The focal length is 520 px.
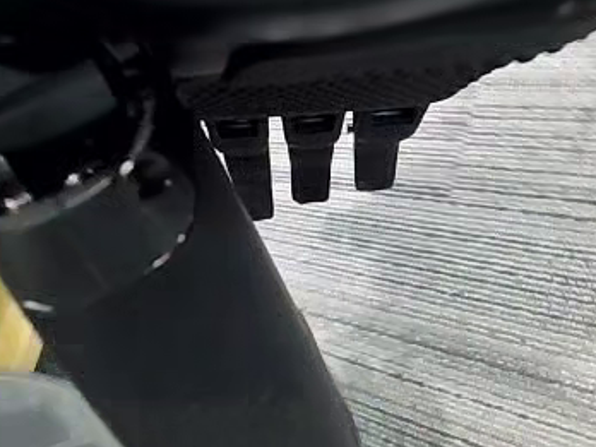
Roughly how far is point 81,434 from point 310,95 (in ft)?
0.36

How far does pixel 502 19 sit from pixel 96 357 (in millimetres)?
60

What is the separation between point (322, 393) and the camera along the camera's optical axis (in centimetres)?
8.8

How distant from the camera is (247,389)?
73 mm

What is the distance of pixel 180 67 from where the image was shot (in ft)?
0.20

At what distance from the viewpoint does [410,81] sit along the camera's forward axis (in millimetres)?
72

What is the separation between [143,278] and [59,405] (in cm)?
10.1

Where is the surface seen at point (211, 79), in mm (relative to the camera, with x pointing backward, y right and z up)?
(-65, -11, 18)

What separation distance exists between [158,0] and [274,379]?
53 millimetres

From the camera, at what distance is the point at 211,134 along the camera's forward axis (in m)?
0.11

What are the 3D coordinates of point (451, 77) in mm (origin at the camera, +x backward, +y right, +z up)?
(-72, 20, 19)

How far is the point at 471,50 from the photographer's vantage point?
6.4 centimetres

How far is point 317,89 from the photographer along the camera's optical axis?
7.2 centimetres

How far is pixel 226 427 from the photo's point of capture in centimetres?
7.4

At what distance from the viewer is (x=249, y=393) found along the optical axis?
74 mm

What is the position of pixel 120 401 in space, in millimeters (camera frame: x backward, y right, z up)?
(-66, -24, -24)

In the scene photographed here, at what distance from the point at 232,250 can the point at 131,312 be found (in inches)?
0.61
